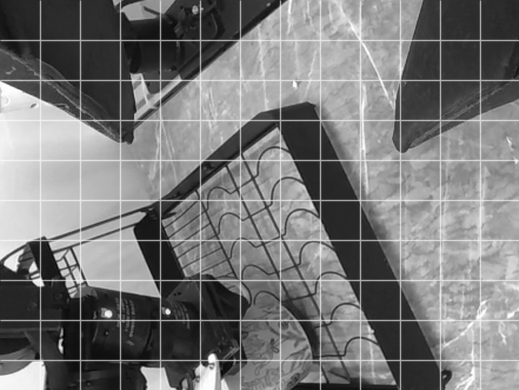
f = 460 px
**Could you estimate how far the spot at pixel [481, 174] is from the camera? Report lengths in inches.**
Approx. 13.4 inches

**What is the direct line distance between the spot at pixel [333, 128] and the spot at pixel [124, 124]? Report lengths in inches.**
Approx. 12.7 inches

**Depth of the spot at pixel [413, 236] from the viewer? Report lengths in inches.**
Approx. 15.8 inches

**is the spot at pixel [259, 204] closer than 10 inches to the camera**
No

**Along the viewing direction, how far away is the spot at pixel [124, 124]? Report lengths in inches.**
Approx. 5.3 inches

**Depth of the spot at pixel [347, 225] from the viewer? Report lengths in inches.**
Approx. 15.4 inches

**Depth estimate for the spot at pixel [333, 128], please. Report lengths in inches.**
Approx. 17.1 inches

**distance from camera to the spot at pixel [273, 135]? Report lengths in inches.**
Approx. 18.7 inches

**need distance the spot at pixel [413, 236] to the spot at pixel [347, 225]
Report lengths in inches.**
Approx. 2.4 inches

